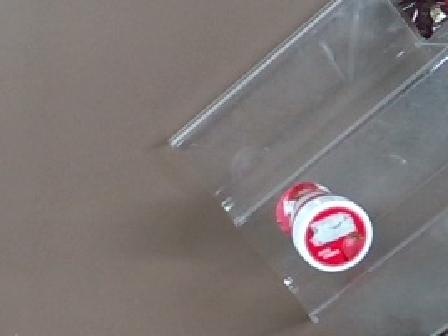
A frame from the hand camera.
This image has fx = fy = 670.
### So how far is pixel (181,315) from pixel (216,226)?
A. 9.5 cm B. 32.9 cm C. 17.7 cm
A

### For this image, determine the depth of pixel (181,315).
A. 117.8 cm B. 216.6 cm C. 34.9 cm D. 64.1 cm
D

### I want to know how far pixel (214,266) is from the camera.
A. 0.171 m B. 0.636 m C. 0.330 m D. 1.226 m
B

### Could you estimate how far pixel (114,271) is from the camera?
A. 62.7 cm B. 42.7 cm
A

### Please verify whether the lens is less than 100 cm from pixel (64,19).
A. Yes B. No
A

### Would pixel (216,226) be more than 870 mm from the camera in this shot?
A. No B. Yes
A

